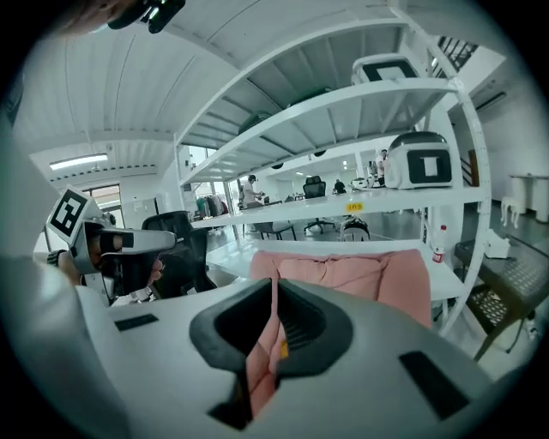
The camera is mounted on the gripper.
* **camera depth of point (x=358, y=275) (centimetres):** 34.8
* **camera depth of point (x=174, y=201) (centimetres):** 352.7
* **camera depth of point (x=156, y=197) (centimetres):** 302.7
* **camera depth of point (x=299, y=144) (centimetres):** 83.2
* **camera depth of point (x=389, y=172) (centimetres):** 48.3
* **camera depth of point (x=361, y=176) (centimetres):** 440.1
